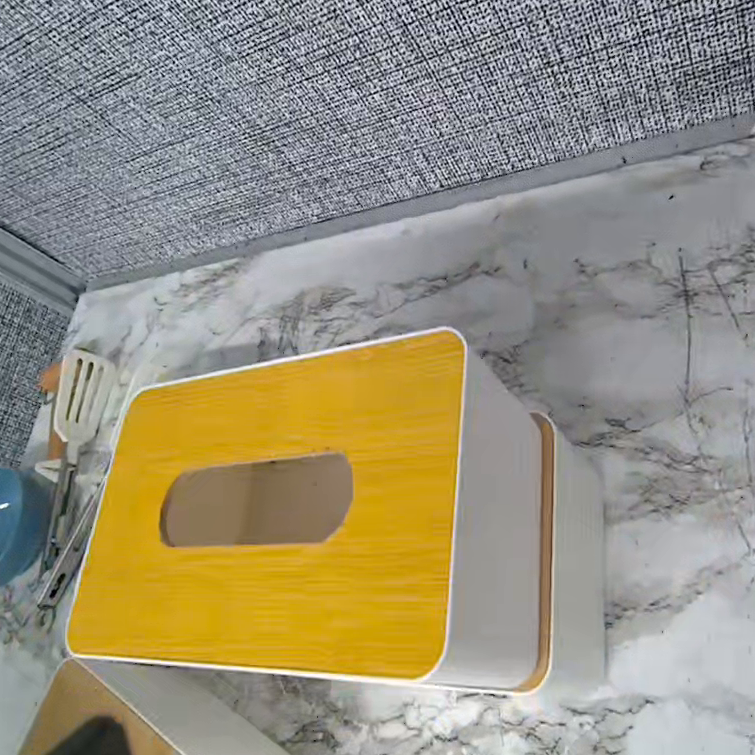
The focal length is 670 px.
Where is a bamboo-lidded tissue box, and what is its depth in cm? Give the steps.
Location: (317, 529)
Endpoints: (300, 673), (326, 351)
Span in pixels = sqrt((326 - 300)^2 + (673 - 351)^2) = 323 px
Real span ≈ 12.7 cm
Distance = focal length * real span / span in pixels = 670 * 12.7 / 323 = 26.3 cm
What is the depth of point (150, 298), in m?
0.751
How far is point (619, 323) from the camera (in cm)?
45.7
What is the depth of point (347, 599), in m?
0.252
